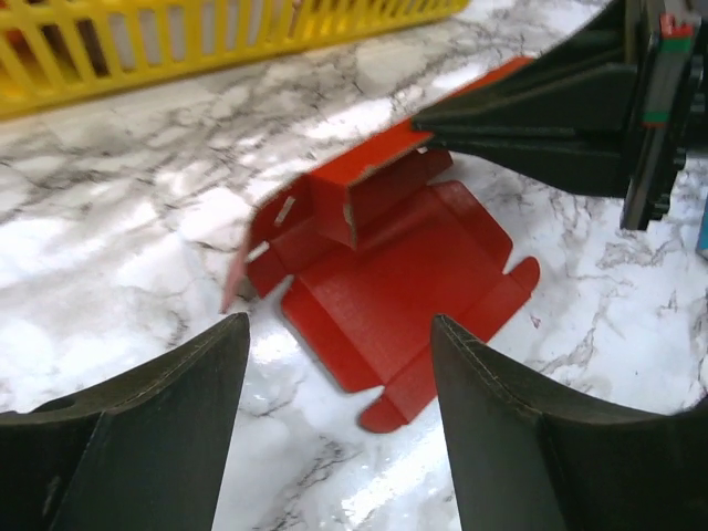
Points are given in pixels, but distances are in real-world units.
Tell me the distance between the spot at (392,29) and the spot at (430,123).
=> 22.4 cm
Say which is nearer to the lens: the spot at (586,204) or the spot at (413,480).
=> the spot at (413,480)
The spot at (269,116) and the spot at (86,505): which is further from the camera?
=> the spot at (269,116)
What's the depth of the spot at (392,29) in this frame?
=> 35.4 cm
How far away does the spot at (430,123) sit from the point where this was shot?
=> 17.8 cm
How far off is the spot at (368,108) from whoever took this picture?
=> 31.3 cm
